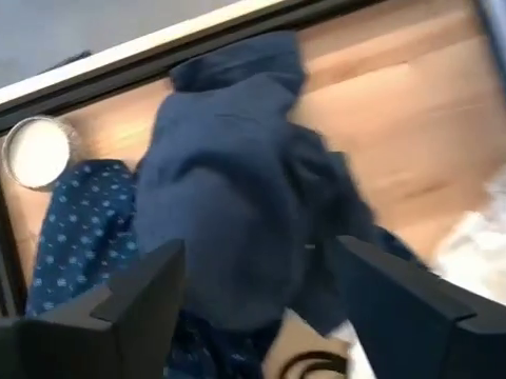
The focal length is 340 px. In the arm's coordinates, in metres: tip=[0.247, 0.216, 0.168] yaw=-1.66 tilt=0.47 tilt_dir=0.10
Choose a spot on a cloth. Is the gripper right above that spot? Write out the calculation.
Cloth: pixel (245, 185)
Going straight down, the gripper lands at: (258, 241)
Offset right in the picture ≈ -0.007 m
Offset up in the picture ≈ 0.035 m
Picture right, in the arm's axes = (cos(yaw), sin(yaw)) = (cos(-1.66), sin(-1.66)) = (-0.089, -0.996)
Picture up, in the arm's axes = (-sin(yaw), cos(yaw)) = (0.996, -0.089)
Move = offset right * picture right + offset up * picture up = -0.007 * (-0.089, -0.996) + 0.035 * (0.996, -0.089) = (0.035, 0.004) m
Goal = tip + move = (0.247, 0.216) + (0.035, 0.004) = (0.282, 0.220) m
Distance to move = sqrt(0.035^2 + 0.004^2) = 0.035 m
Lined up (within 0.02 m)? 0.035 >= 0.02, so no
